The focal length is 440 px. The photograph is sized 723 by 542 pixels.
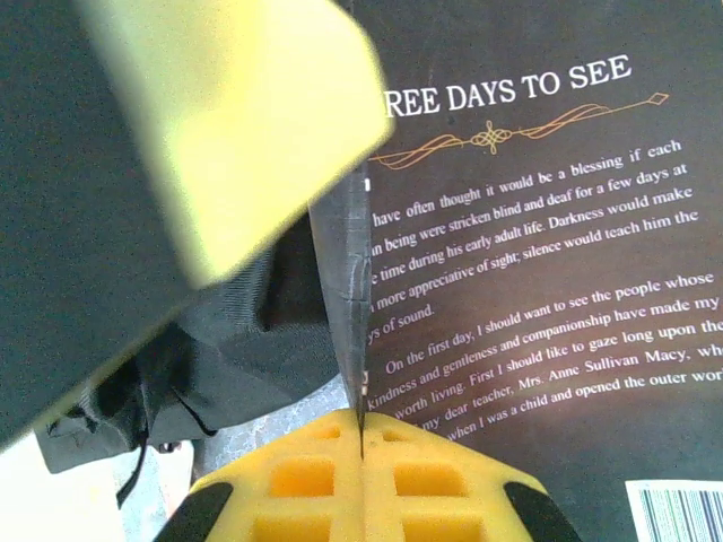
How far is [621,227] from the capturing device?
12.8cm

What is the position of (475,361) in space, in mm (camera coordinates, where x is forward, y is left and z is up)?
(132, -33, -28)

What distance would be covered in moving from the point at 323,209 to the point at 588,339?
0.087 metres

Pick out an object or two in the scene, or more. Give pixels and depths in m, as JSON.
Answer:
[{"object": "black book", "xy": [542, 283], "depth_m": 0.130}]

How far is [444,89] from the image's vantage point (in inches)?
4.95

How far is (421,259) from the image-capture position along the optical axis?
0.130 metres

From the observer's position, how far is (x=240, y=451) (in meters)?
0.345

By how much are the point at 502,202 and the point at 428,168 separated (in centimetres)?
2.4

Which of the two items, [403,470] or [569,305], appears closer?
[403,470]

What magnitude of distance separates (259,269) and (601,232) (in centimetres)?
13.5

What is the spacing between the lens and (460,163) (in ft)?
0.420

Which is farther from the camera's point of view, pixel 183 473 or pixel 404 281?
pixel 183 473

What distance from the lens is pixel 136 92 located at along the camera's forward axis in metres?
0.036

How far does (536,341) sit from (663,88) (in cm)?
8.0

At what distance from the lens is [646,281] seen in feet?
0.419

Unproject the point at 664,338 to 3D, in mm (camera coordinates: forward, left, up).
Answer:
(127, -87, -21)

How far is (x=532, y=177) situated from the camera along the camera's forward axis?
0.128 m
